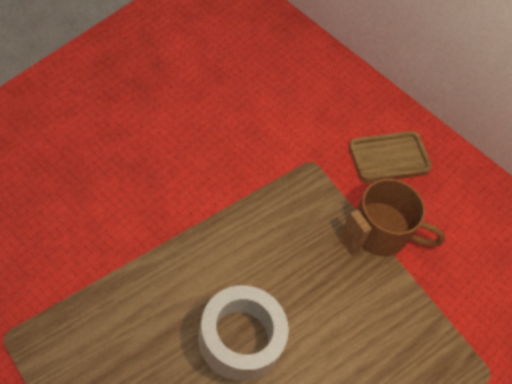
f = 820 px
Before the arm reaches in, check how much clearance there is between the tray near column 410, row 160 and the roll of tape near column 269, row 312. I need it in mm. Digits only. 266
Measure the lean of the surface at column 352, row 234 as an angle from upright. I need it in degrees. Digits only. 0
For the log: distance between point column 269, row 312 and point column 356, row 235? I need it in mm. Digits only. 173
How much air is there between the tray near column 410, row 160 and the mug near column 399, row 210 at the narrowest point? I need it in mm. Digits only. 37
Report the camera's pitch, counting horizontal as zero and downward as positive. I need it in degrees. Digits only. 59
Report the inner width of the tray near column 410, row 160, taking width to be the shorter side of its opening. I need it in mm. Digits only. 63
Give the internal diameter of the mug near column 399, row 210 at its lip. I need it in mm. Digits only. 83
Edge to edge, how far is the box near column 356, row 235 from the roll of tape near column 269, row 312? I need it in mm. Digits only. 153
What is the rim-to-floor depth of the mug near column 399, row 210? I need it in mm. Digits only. 65
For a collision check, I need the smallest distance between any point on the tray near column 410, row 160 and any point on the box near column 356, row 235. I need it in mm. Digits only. 98
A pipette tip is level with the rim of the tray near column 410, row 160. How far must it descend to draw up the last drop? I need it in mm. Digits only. 8
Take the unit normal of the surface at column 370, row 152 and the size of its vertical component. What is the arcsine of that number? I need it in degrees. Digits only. 90
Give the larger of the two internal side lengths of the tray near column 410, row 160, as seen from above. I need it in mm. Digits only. 105
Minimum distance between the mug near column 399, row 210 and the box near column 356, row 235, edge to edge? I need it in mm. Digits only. 6
